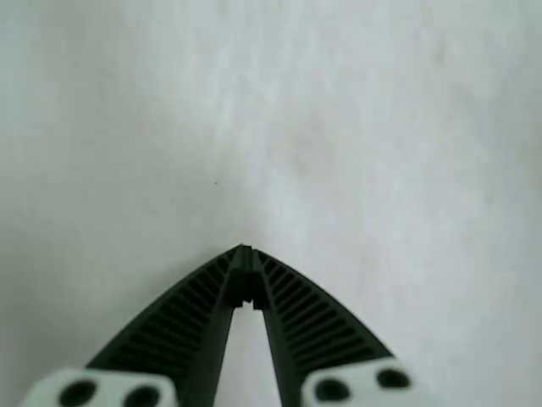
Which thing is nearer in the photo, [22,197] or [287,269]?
[287,269]

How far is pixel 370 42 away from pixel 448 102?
0.032 metres

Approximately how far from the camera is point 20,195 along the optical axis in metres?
0.142

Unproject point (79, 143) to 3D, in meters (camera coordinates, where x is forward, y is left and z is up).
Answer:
(0.138, 0.069, 0.022)

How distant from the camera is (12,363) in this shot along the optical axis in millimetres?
147

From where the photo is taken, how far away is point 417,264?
129mm

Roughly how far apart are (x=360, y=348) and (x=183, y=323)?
41mm

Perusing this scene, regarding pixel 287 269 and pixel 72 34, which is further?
pixel 72 34

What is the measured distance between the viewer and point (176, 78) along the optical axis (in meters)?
0.133

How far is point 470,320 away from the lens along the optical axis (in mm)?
128

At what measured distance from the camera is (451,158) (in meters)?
0.126

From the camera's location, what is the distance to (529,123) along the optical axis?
12.2 centimetres

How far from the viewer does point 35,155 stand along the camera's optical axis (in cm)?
14.0

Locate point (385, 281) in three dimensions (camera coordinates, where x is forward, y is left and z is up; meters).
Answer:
(0.130, -0.039, -0.026)

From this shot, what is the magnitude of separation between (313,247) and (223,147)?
0.046 metres

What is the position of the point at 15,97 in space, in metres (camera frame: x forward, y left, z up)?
(0.139, 0.093, 0.039)

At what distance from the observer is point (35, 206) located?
0.464 feet

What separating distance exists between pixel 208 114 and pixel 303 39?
4.1cm

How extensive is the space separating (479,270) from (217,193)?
92mm

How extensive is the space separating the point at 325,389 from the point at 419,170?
0.080 meters
